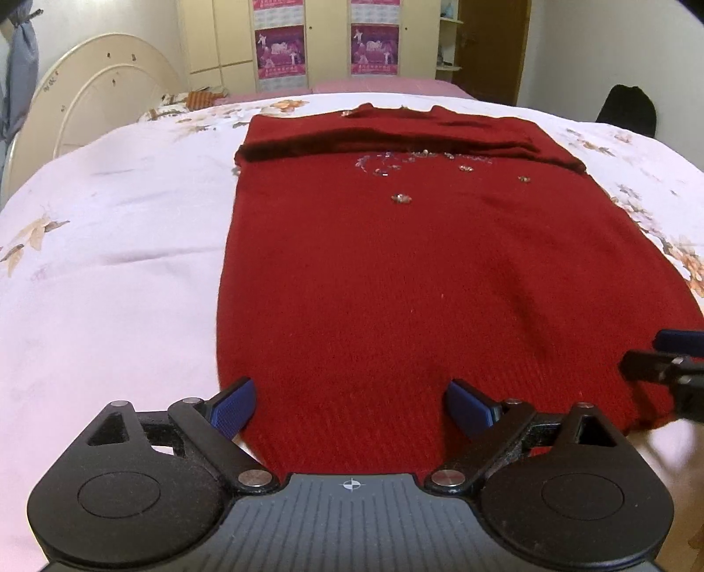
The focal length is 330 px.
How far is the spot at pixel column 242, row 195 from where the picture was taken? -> It's 26 centimetres away.
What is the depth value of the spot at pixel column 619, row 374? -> Depth: 15 centimetres.
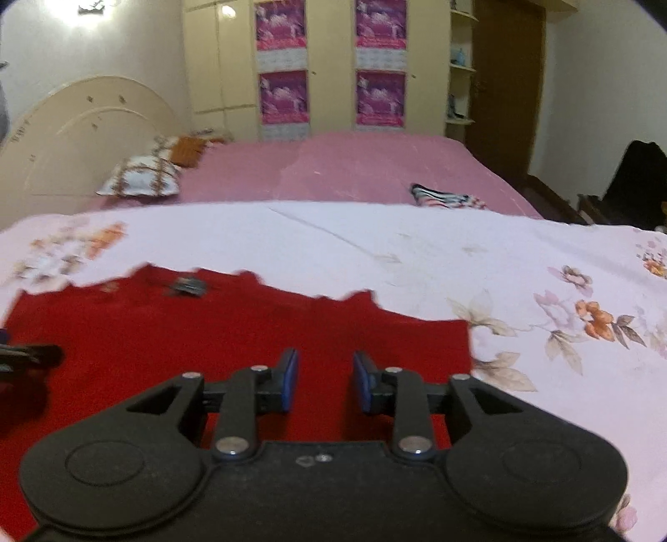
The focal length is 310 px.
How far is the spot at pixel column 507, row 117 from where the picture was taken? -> It's 235 centimetres away.
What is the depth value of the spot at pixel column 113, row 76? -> Depth: 109 centimetres.
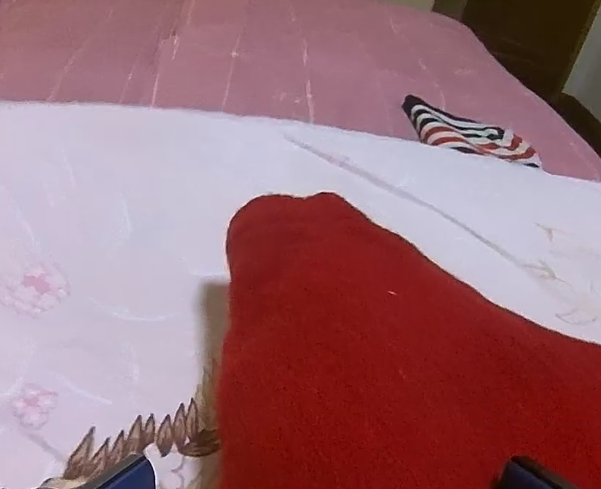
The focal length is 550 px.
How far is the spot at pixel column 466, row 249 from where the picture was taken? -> It's 29 centimetres away.
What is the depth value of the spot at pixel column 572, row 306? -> Depth: 27 centimetres.
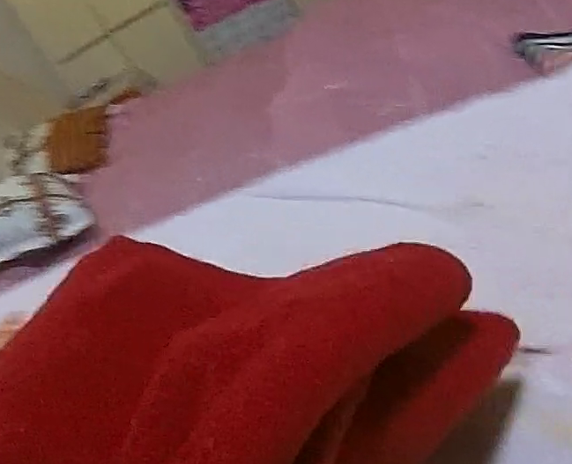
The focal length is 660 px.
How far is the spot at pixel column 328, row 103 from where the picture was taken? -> It's 121 centimetres away.
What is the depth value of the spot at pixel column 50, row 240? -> Depth: 141 centimetres.
